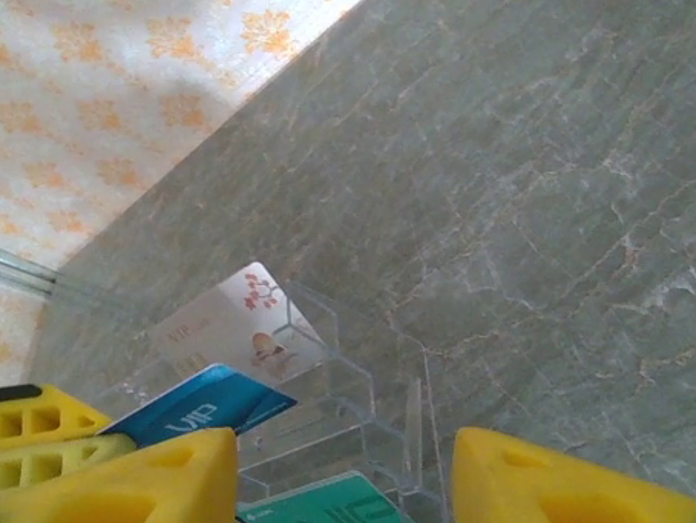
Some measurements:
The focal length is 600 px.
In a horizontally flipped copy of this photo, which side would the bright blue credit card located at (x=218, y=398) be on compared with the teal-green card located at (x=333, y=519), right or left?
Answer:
right
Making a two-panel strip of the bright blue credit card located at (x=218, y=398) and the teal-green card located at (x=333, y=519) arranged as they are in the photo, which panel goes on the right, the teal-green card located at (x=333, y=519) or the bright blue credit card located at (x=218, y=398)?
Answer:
the teal-green card
